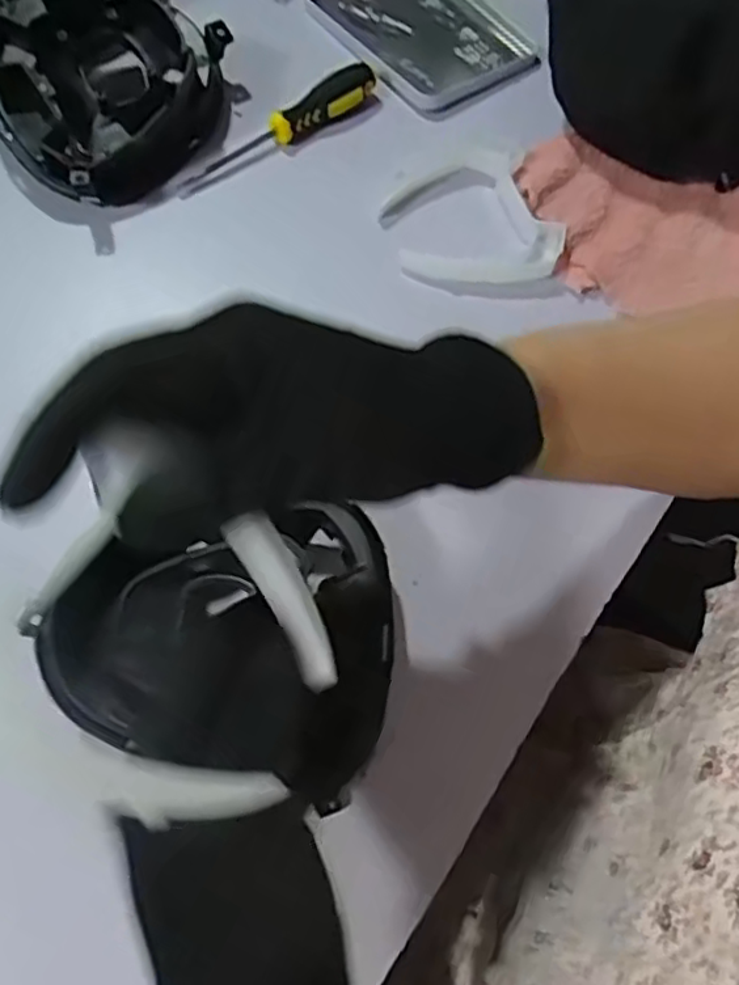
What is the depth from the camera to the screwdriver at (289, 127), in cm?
48.9
